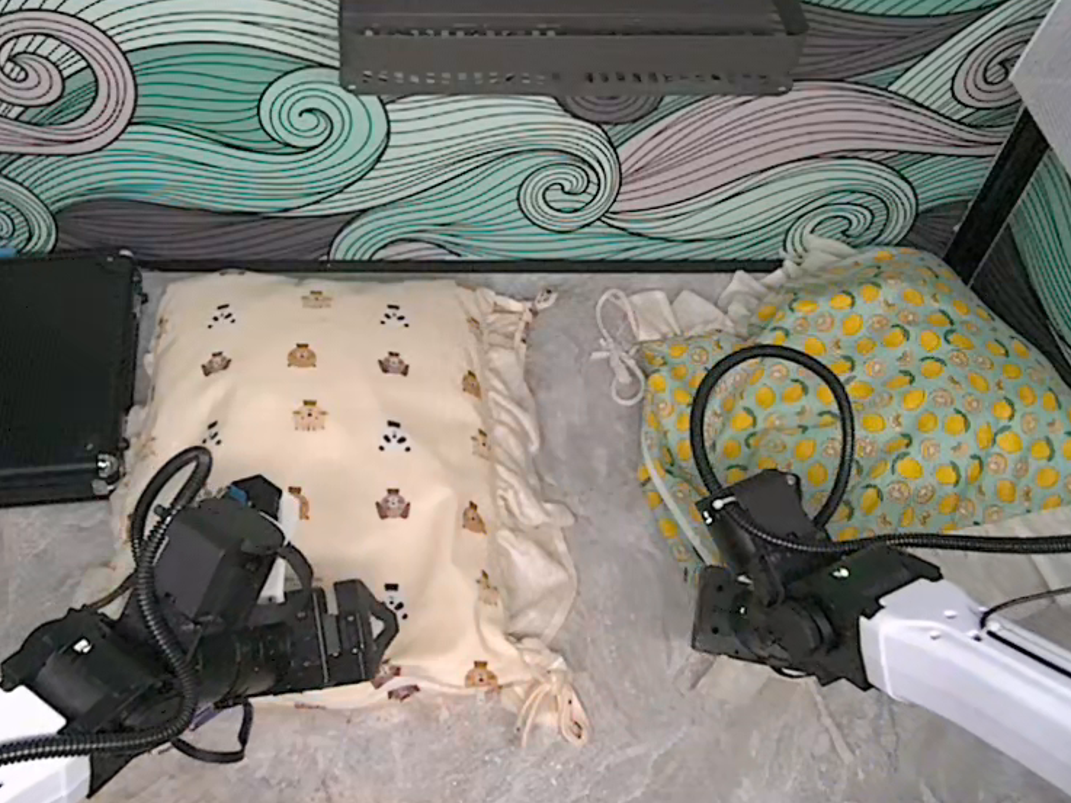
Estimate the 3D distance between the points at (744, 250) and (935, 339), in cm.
29.2
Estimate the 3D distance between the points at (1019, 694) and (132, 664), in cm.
45.1
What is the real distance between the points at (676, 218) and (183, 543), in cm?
81.7
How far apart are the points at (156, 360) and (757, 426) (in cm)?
60.5
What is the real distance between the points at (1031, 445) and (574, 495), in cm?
41.9
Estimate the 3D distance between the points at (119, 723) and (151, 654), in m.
0.063
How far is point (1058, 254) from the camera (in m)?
1.105
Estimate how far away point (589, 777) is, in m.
0.862
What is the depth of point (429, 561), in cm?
89.5
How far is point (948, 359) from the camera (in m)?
1.007
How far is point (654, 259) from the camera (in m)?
1.275
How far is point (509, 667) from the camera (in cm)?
86.4
